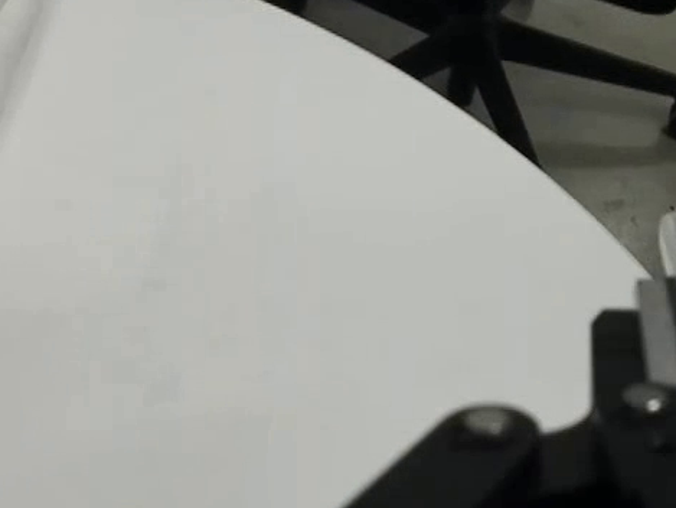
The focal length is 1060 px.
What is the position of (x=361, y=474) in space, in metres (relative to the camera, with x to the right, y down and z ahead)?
(0.010, 0.083, 0.407)

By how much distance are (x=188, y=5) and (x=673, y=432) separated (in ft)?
1.663

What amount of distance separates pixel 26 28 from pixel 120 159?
9.2cm

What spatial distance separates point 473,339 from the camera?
450 mm

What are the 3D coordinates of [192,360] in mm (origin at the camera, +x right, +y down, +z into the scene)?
(-55, 42, 438)

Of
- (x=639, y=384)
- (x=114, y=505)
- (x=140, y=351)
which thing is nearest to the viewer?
(x=639, y=384)

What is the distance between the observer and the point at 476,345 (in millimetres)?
448

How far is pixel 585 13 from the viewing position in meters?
1.975

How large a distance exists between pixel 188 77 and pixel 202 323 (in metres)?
0.153

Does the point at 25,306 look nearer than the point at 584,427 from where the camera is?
No

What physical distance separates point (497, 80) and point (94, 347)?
3.450 ft

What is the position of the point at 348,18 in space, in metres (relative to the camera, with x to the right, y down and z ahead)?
(0.021, -0.412, 1.874)

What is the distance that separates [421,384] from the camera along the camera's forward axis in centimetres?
43.4

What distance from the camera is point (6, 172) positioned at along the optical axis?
1.631 ft

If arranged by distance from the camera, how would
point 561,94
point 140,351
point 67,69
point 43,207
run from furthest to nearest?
point 561,94 > point 67,69 > point 43,207 > point 140,351

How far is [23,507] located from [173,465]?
0.164ft

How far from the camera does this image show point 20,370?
43.2cm

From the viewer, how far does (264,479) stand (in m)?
0.404

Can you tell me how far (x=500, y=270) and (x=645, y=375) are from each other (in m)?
0.345

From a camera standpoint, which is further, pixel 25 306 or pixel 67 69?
pixel 67 69

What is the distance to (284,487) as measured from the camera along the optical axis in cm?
40.3

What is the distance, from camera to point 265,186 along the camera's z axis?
50.1cm

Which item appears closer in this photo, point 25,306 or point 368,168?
point 25,306
